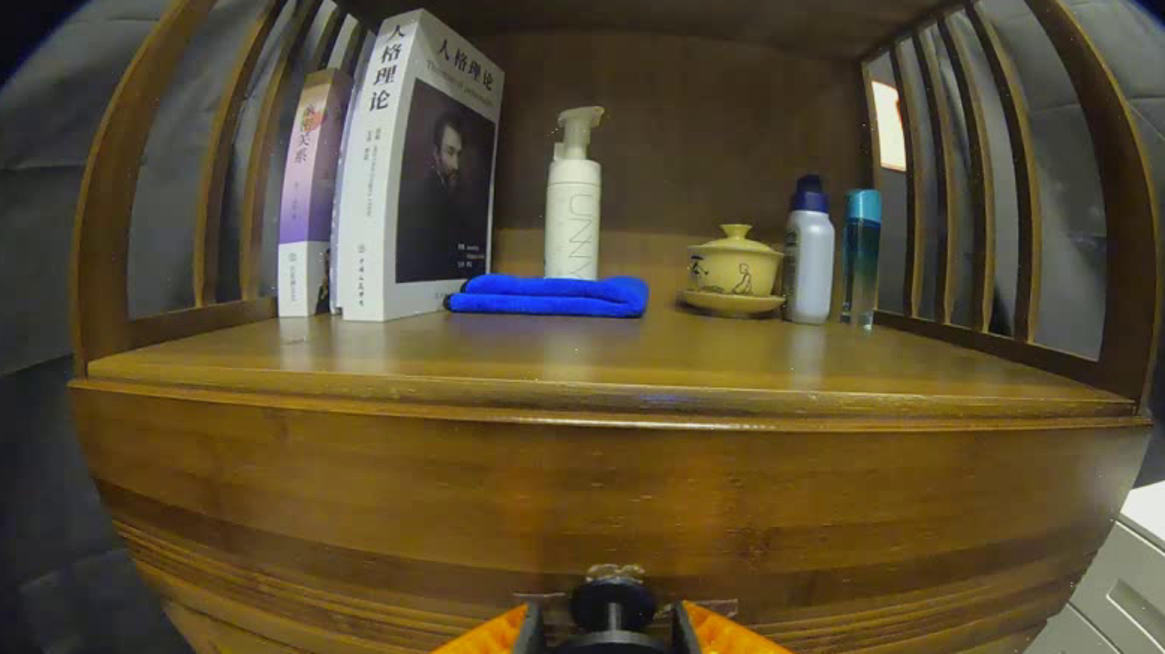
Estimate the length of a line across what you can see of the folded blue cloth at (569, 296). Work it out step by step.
Actual span ≈ 13.9 cm
Edges: (451, 295), (647, 297)
Span in pixels = sqrt((647 - 451)^2 + (297 - 295)^2) = 196 px
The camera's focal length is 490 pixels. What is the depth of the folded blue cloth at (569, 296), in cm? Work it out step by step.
Depth = focal length * actual span / span in pixels = 490 * 13.9 / 196 = 34.8 cm
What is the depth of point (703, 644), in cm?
11.2
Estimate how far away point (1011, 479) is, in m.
0.142
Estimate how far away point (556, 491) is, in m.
0.142
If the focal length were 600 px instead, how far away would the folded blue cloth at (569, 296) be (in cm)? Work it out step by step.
Depth = focal length * actual span / span in pixels = 600 * 13.9 / 196 = 42.6 cm
